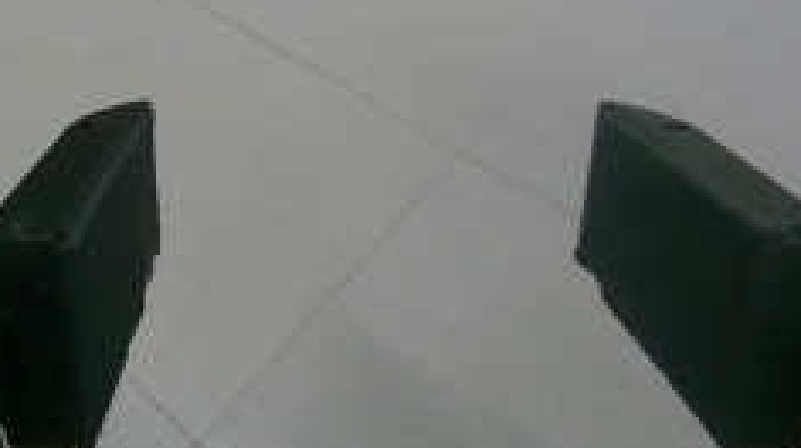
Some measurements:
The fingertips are 2.5 in off the work surface.
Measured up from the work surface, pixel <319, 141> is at 0.0 in.
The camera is 6.1 in above the work surface.
